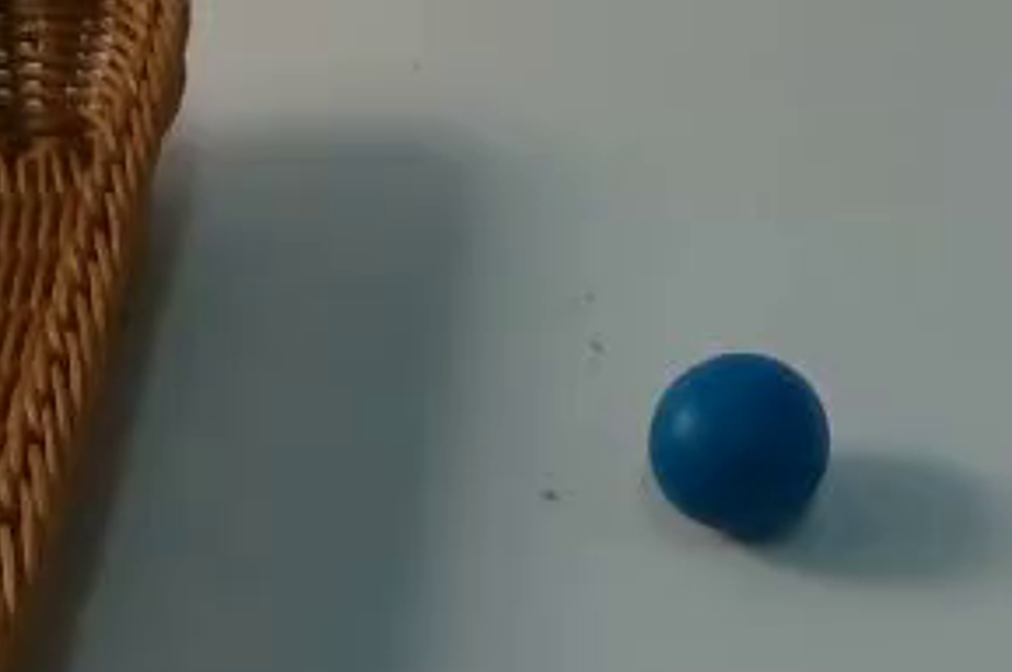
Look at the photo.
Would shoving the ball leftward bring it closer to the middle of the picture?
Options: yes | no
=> yes
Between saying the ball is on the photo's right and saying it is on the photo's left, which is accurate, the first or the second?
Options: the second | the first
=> the first
